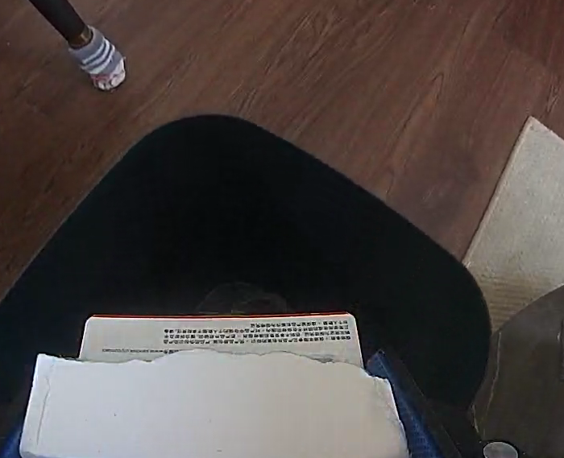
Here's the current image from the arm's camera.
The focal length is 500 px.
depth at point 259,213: 353 mm
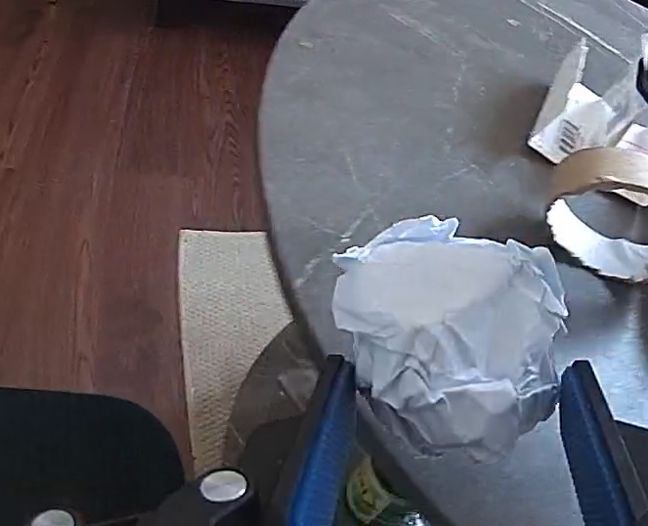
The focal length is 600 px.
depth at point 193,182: 891 mm
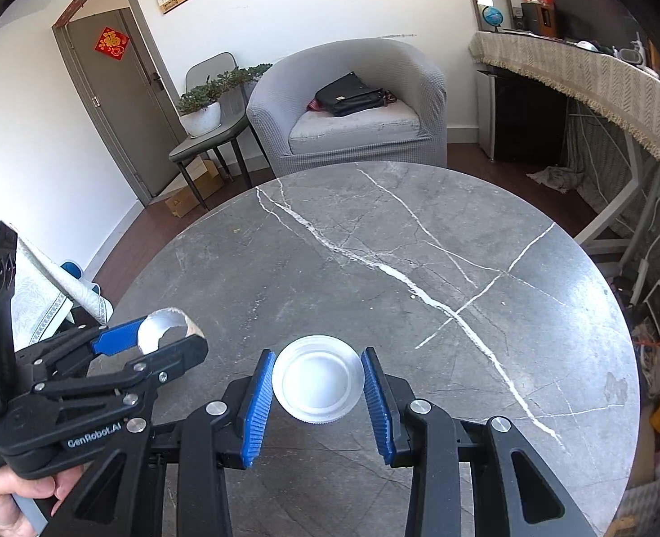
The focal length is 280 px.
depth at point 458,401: 124 mm
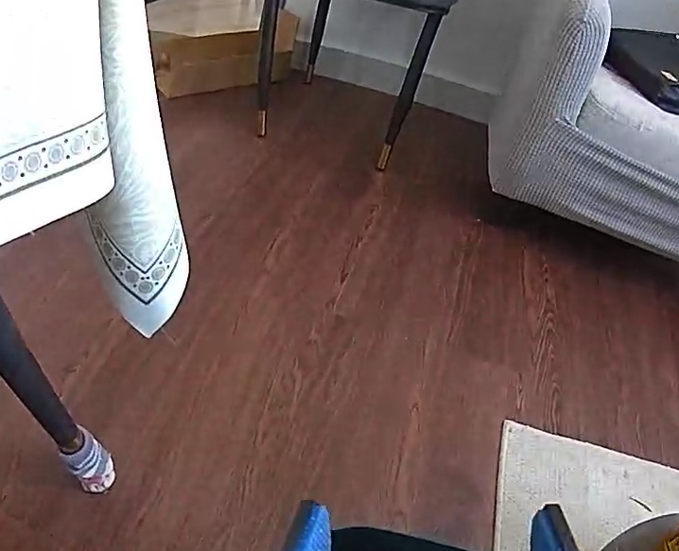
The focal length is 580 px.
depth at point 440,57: 1570 mm
